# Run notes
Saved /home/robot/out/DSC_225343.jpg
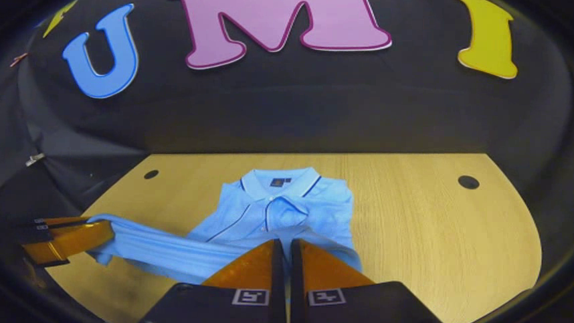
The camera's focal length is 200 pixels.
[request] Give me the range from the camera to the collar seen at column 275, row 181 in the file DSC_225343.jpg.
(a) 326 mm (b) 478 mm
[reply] b
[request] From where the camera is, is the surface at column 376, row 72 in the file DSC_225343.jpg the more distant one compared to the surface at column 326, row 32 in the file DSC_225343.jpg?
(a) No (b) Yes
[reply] b
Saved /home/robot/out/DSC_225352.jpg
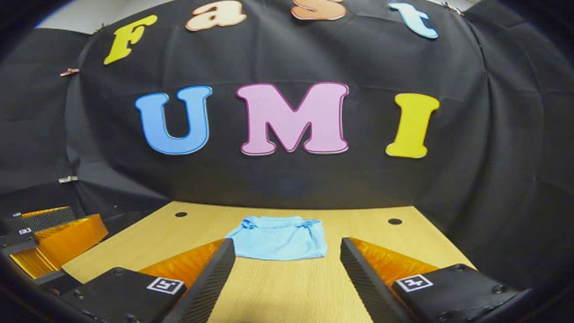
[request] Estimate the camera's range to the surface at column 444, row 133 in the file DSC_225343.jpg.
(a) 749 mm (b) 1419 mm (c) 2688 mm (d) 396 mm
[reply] d
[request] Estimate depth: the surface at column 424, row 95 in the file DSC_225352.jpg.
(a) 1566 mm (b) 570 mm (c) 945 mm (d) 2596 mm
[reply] b
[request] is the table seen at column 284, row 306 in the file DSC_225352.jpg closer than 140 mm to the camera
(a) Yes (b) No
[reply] b
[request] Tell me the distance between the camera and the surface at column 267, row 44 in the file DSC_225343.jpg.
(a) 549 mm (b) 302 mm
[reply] b
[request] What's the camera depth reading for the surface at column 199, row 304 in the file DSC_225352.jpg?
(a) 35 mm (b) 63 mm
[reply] b
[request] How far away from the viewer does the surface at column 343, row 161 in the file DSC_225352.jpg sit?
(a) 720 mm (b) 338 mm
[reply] a
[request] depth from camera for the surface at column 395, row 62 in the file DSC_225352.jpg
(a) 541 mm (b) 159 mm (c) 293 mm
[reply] a
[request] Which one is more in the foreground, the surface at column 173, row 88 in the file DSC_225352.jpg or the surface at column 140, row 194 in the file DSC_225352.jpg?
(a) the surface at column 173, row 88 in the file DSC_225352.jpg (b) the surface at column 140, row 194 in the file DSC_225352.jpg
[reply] a
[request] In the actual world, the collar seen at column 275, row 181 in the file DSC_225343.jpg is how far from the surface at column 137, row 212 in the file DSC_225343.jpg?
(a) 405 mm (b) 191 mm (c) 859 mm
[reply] a
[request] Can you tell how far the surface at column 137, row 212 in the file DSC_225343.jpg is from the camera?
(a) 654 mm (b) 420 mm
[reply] b
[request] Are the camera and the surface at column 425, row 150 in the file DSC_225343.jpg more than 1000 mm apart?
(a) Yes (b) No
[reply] b
